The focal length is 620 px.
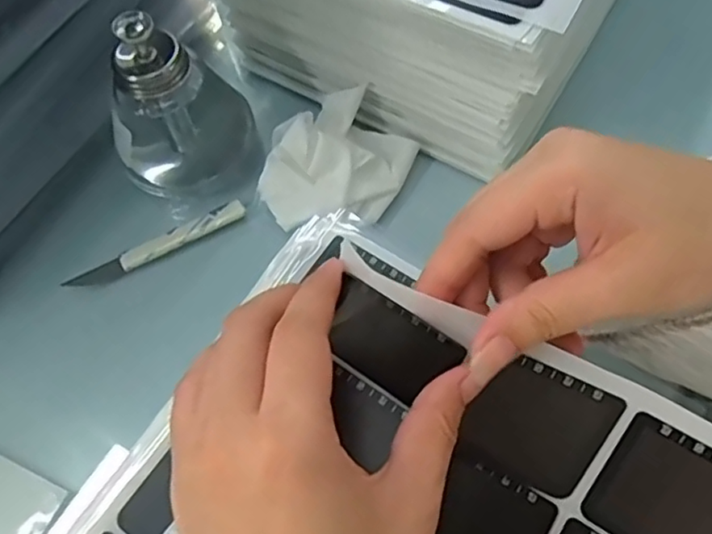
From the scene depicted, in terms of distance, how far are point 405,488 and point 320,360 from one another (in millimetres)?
48

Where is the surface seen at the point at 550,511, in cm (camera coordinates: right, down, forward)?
(7.5, 9.4, 24.0)

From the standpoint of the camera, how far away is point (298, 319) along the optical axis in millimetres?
210

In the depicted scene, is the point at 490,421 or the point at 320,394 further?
the point at 490,421

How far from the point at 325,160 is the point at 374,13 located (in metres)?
0.08

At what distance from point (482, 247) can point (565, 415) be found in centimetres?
7.3

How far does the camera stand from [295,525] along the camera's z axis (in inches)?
6.82

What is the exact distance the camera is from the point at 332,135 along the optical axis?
360mm

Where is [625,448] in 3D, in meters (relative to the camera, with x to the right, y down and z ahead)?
(0.098, 0.067, 0.228)

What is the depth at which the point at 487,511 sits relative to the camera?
0.24m

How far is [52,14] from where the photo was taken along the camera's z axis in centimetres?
33.9

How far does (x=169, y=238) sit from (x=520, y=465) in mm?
228

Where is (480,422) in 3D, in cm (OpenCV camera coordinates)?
(4.9, 6.1, 24.6)

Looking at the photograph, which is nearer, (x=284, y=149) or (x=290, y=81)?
(x=284, y=149)

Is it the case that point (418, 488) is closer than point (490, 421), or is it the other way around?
point (418, 488)

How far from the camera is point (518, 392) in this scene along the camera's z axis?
0.24 metres

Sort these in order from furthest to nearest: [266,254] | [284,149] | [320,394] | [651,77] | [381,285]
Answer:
[651,77] > [266,254] > [284,149] > [381,285] > [320,394]

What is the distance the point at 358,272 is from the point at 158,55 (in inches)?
7.00

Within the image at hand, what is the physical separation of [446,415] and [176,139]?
0.799ft

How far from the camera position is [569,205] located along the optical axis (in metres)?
0.20

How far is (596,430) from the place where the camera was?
0.756 ft

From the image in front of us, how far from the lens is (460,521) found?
24.3 cm

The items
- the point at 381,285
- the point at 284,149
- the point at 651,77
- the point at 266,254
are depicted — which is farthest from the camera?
the point at 651,77
